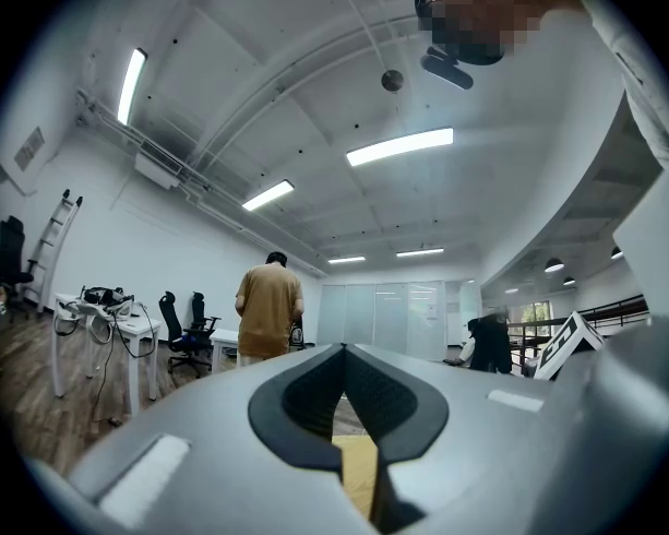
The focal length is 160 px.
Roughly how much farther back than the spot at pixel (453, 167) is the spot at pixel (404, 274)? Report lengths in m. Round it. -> approx. 2.1 m
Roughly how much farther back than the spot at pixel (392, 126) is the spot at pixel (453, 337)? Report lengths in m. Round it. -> approx. 1.4 m
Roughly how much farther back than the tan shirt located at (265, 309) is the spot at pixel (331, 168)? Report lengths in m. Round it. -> approx. 1.2 m
